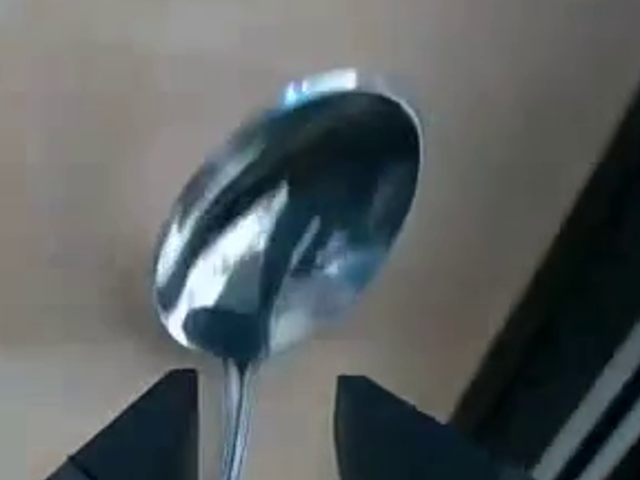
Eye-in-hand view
camera range to the spoon at pixel column 283, row 212 (m): 0.105
the surface at column 367, row 470 ↔ the spoon at pixel column 283, row 212 distance (m): 0.038
lens-to-surface at column 352, row 425 distance (m): 0.094
the surface at column 225, row 38 observed depth (m): 0.088
depth of the surface at column 323, row 7 (m): 0.091
larger camera distance the surface at column 276, row 272 or the surface at column 367, row 470: surface at column 276, row 272
the surface at column 261, row 305 camera range (m): 0.111
sensor-to-surface at column 443, row 52 distance (m): 0.101
